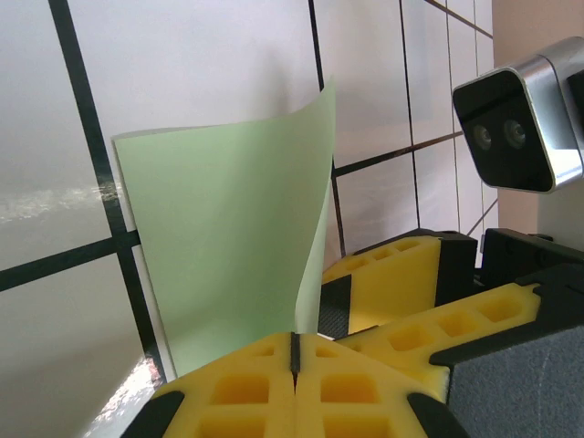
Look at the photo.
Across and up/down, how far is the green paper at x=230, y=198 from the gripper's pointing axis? 2.1 cm to the left / 2.7 cm up
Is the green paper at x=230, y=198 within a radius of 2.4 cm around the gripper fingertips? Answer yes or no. No
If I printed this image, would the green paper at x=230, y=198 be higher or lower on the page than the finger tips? Higher
